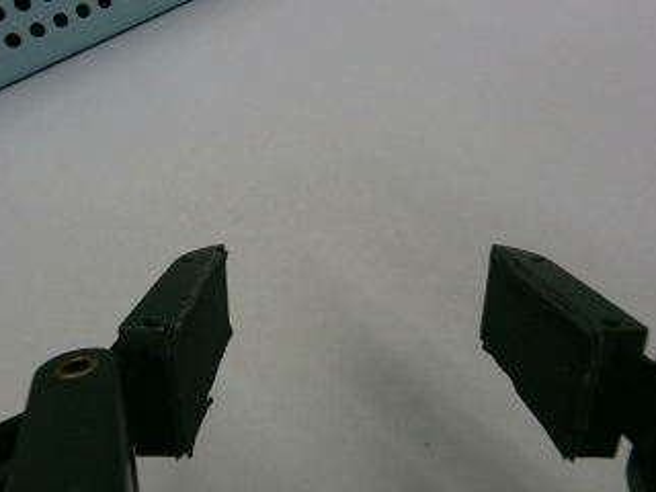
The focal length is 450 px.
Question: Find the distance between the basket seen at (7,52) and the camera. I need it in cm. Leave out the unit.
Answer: 25.1

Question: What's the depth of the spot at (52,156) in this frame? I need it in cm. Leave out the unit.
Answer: 22.3

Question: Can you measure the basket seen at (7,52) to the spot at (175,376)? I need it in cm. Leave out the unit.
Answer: 27.8

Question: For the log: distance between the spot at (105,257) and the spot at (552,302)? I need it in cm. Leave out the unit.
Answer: 16.7

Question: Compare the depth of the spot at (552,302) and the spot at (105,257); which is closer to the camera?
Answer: spot at (552,302)

